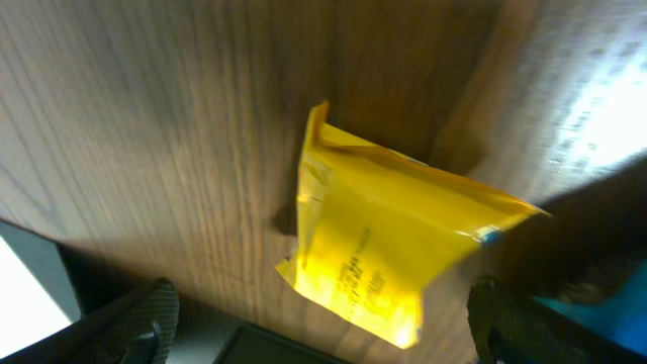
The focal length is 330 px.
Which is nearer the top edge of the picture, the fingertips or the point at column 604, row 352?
the fingertips
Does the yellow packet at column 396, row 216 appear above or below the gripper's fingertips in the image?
above
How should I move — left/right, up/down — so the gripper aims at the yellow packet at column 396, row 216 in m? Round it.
right 0.02; up 0.03
